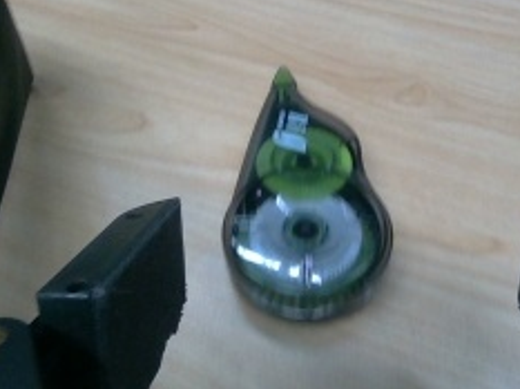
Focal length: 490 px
open gripper how much for the correction tape @ [306, 222]? A rough figure will do.
Answer:
0.05 m.
